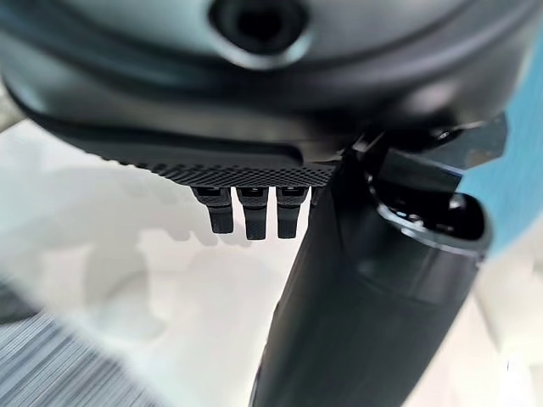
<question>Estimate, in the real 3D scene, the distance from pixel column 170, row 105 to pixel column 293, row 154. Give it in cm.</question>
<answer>2.9 cm.</answer>
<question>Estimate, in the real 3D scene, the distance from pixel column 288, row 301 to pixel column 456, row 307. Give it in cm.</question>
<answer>4.7 cm.</answer>
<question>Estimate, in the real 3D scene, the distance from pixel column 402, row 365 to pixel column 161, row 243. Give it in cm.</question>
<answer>21.3 cm.</answer>
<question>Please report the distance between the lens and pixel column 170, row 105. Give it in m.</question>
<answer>0.050 m.</answer>
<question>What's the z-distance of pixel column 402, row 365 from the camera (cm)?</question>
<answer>6.8 cm.</answer>
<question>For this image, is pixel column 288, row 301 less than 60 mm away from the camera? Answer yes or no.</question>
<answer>No.</answer>
